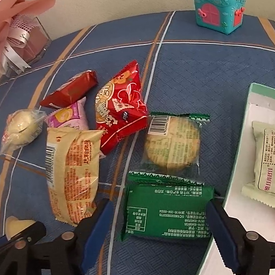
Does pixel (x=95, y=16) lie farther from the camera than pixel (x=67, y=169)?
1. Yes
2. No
1. Yes
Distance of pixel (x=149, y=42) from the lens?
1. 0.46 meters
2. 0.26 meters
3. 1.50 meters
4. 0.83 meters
2. 0.26 meters
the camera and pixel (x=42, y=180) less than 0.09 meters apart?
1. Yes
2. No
2. No
